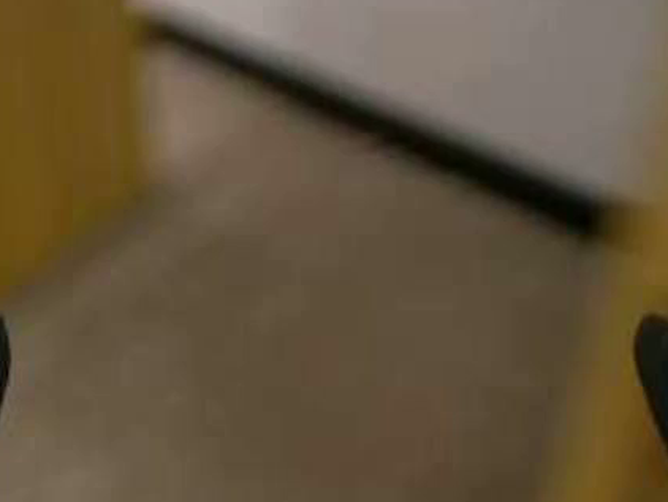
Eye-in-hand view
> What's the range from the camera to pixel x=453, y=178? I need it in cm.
about 112.9 cm
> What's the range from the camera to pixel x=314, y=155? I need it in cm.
about 116.5 cm
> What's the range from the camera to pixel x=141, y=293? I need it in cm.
about 93.8 cm
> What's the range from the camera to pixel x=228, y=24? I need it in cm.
about 129.6 cm
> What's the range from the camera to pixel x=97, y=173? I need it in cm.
about 100.6 cm
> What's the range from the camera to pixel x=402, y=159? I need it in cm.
about 117.1 cm
